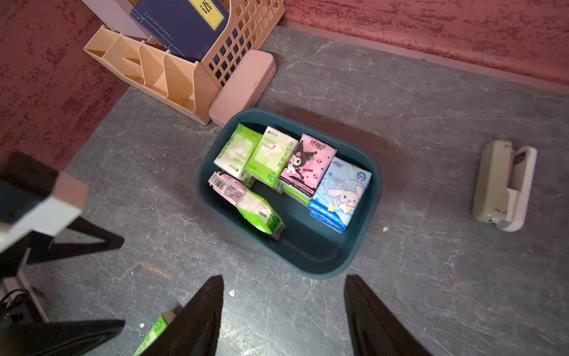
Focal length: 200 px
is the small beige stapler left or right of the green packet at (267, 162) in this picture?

right

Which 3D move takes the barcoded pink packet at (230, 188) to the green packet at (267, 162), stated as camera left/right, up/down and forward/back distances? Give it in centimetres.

5.6 centimeters to the right / 3.5 centimeters up / 0.5 centimeters back

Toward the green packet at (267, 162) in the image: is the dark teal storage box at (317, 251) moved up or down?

up

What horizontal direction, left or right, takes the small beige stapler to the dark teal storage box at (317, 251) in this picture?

left

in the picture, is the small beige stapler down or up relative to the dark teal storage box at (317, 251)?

up

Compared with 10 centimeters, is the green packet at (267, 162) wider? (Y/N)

N

